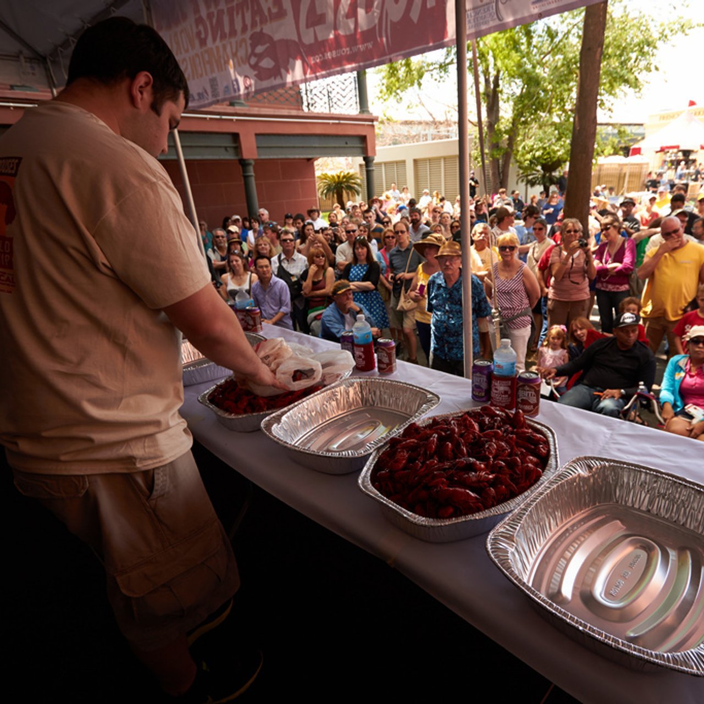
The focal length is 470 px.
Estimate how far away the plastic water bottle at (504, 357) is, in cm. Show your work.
Edges: (505, 338), (504, 376)
Physical size: about 16.6 cm
Size in the image = sqrt((505 - 504)^2 + (376 - 338)^2) = 38 px
Distance from the camera = focal length * physical size / size in the image = 470 * 16.6 / 38 = 205.3 cm
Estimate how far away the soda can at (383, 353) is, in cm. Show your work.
Edges: (384, 338), (385, 374)
Physical size: about 20.0 cm
Size in the image = sqrt((385 - 384)^2 + (374 - 338)^2) = 36 px
Distance from the camera = focal length * physical size / size in the image = 470 * 20.0 / 36 = 261.1 cm
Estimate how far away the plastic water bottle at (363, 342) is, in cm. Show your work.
Edges: (364, 315), (361, 371)
Physical size: about 32.3 cm
Size in the image = sqrt((364 - 361)^2 + (371 - 315)^2) = 56 px
Distance from the camera = focal length * physical size / size in the image = 470 * 32.3 / 56 = 271.1 cm
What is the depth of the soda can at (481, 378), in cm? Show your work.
Edges: (482, 359), (481, 402)
Physical size: about 19.8 cm
Size in the image = sqrt((482 - 481)^2 + (402 - 359)^2) = 43 px
Distance from the camera = focal length * physical size / size in the image = 470 * 19.8 / 43 = 216.4 cm
